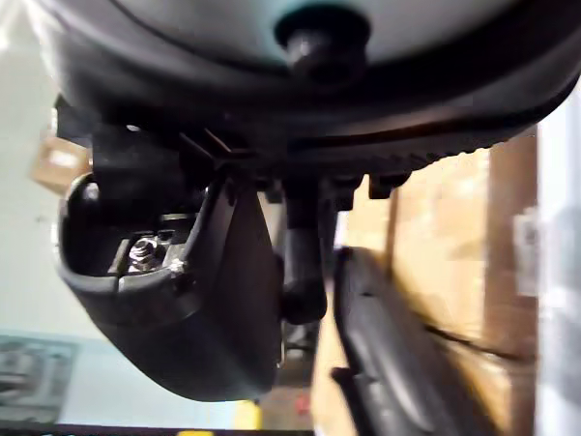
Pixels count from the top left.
Which is the more distant of point (260, 289) and point (566, 232)?
point (566, 232)
Please tell me the depth of point (572, 228) as seen from the camera.
around 0.193 meters
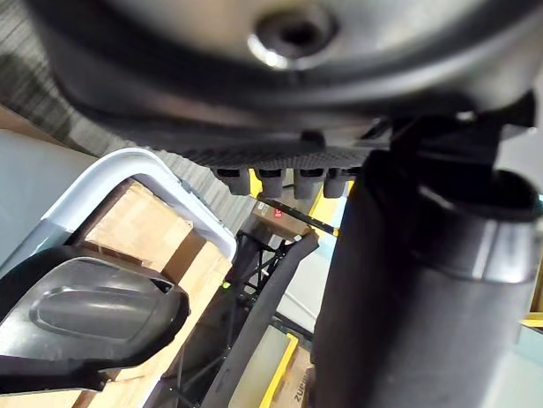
Which is the more distant of point (476, 72) and point (40, 264)?
point (40, 264)
Please tell me the depth of point (102, 246) as seen from the camera.
around 0.320 meters
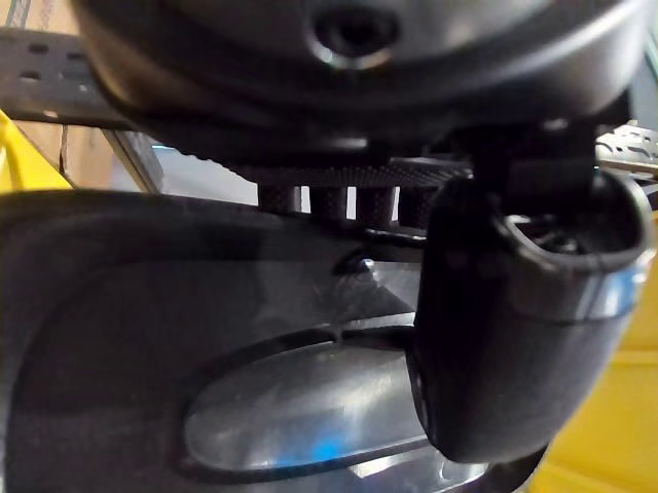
Please tell me the depth of point (352, 185) as seen from the camera.
around 0.083 meters
